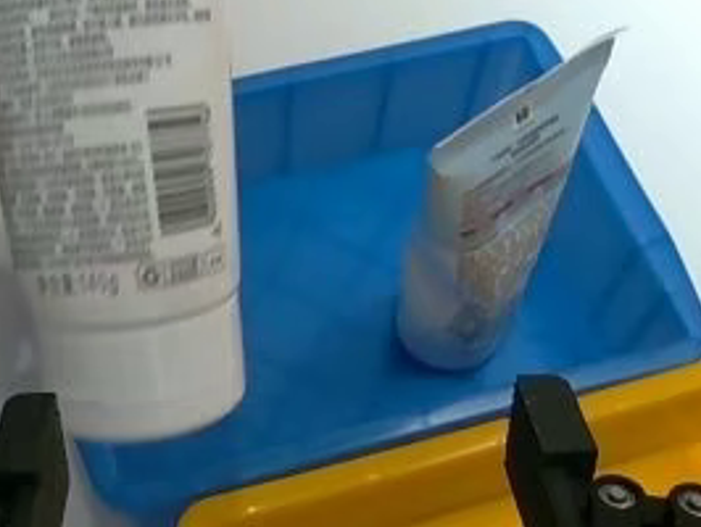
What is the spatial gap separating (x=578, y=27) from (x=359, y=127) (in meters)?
0.174

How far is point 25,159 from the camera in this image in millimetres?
218

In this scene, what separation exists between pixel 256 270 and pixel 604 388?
0.170 meters

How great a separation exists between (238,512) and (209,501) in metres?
0.011

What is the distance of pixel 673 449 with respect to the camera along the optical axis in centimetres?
43.7

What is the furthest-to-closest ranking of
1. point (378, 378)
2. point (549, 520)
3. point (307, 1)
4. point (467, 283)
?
point (307, 1) → point (378, 378) → point (467, 283) → point (549, 520)

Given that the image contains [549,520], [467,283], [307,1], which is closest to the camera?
[549,520]

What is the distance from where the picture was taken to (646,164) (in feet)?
1.789

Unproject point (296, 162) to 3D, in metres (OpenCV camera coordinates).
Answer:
(-0.027, -0.048, 0.498)

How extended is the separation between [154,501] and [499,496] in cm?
14.5

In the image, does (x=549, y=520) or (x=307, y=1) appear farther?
(x=307, y=1)

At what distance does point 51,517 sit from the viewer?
0.163 meters

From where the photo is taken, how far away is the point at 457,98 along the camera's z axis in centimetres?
49.0

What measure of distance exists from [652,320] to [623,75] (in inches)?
8.34

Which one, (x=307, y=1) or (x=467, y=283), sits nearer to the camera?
(x=467, y=283)

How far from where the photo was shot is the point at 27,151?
21.7 cm

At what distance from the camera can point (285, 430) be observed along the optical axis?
437mm

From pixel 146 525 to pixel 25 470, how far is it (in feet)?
0.709

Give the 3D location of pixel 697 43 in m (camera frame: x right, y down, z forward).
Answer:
(0.189, -0.121, 0.597)

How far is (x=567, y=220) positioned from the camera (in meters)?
0.458

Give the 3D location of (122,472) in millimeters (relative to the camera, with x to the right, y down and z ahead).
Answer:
(-81, 75, 360)

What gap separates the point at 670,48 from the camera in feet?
1.952
